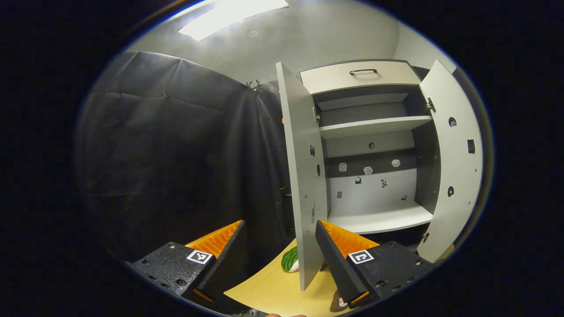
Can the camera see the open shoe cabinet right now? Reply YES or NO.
YES

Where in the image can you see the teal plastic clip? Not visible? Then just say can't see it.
can't see it

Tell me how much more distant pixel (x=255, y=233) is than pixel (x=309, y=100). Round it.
27 centimeters

